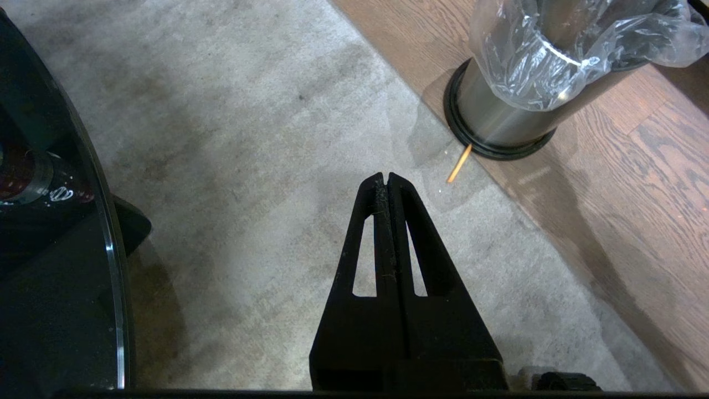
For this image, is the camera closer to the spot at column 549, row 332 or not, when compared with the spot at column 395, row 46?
Yes.
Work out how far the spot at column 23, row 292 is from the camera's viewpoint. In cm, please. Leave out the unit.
25.1
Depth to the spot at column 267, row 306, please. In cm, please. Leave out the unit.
67.6
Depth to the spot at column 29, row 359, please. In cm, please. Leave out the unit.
24.2
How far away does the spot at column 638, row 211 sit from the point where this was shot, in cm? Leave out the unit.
71.1
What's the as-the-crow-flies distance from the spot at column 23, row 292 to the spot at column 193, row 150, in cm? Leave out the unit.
52.4
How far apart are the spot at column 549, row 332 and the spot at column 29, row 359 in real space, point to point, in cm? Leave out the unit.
73.3
